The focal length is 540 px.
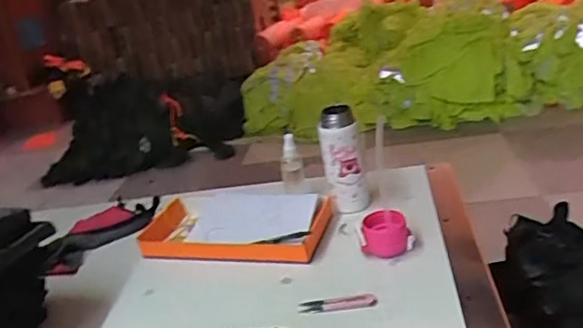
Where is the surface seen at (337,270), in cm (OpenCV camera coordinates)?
(6.6, 15.2, 77.5)

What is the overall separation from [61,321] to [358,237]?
459mm

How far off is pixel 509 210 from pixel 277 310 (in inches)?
77.17

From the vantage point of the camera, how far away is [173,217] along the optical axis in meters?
1.027

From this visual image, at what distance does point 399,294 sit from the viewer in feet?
2.410

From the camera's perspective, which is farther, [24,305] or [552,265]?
[552,265]

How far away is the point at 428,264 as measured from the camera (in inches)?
30.69

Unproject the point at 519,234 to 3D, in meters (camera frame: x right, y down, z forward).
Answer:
(0.532, 0.165, 1.264)

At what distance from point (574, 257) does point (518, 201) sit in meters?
1.285

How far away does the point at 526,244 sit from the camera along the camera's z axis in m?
1.236

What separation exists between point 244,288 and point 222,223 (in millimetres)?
216

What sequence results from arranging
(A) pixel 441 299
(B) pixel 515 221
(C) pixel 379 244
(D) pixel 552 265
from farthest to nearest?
(B) pixel 515 221, (D) pixel 552 265, (C) pixel 379 244, (A) pixel 441 299

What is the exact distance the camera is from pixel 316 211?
0.938m

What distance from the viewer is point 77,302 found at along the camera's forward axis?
0.833 metres

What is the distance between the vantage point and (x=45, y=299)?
2.780 feet

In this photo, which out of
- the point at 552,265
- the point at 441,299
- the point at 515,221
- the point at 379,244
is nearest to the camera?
the point at 441,299

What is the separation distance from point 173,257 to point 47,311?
0.669 ft

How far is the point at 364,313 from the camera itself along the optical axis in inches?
28.11

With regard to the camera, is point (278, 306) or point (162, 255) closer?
point (278, 306)

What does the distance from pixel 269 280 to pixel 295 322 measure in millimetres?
109

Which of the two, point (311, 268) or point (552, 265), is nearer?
point (311, 268)

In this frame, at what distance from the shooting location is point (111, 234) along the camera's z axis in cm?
102.3

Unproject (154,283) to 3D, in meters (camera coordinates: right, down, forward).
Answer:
(-0.215, 0.187, 0.851)
